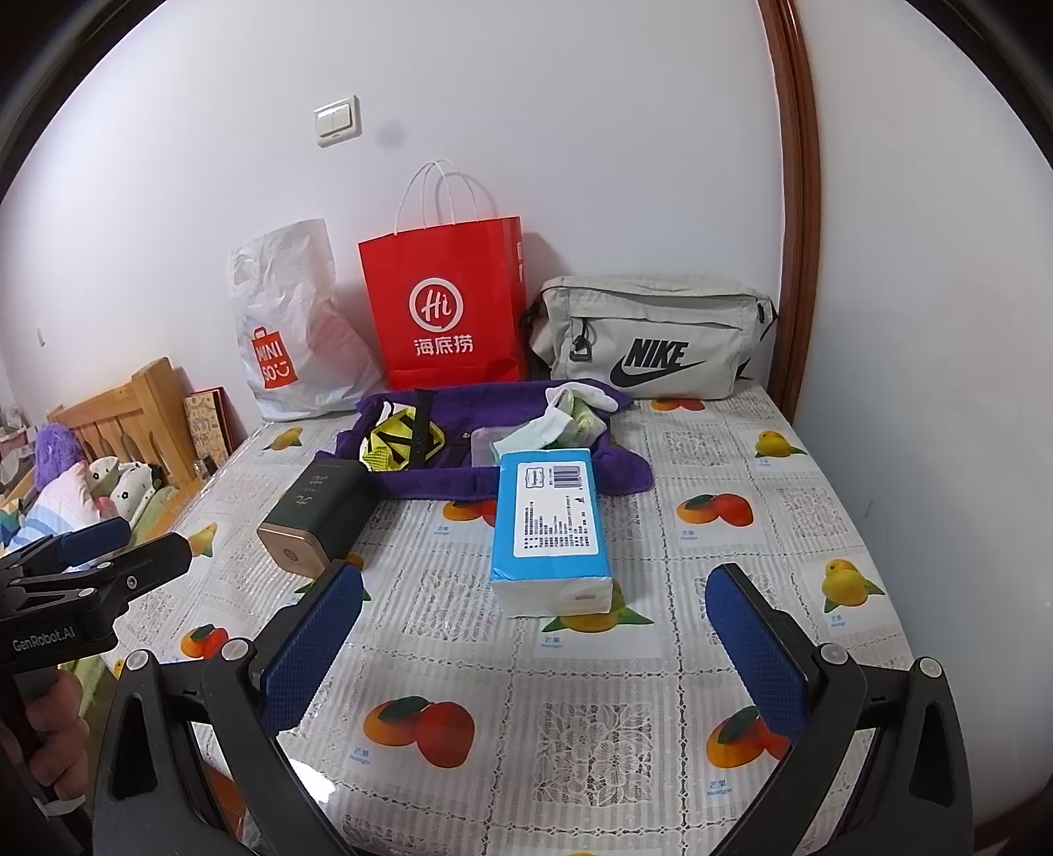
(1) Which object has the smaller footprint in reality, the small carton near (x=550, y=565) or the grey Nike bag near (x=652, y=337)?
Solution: the small carton
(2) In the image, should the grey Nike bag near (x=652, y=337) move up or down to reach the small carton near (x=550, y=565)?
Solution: down
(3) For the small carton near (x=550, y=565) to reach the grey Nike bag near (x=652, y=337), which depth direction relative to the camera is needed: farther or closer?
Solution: farther
